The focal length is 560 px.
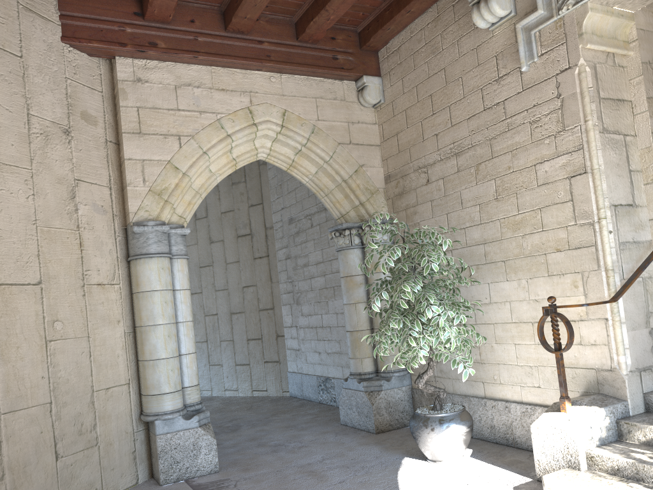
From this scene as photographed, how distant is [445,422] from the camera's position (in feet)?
11.3

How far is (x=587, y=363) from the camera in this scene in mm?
3200

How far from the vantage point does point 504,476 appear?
3.18 meters

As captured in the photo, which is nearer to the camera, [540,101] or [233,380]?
[540,101]

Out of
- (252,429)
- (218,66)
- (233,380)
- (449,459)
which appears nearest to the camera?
(449,459)

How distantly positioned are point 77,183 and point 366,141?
7.70 feet

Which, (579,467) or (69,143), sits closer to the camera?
(579,467)

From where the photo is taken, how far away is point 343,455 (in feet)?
13.1

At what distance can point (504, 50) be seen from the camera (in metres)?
3.59

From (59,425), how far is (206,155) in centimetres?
206

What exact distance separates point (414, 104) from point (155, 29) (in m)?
1.98

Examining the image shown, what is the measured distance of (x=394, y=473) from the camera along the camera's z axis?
346 centimetres

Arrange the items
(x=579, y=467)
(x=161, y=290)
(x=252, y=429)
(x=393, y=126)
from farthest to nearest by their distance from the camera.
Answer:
(x=252, y=429), (x=393, y=126), (x=161, y=290), (x=579, y=467)

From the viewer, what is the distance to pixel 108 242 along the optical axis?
151 inches

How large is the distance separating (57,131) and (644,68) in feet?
11.5

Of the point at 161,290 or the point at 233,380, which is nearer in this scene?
the point at 161,290

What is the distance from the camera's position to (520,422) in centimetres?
365

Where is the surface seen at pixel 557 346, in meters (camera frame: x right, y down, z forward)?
(1.22, 0.40, 3.00)

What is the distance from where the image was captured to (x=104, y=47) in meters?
3.78

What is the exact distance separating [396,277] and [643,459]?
1684mm

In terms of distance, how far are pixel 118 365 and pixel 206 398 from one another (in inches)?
155

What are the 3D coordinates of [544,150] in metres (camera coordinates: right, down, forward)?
(1.30, -0.72, 3.37)

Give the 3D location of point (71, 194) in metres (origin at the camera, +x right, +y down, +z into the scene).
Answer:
(-1.61, -0.49, 3.57)
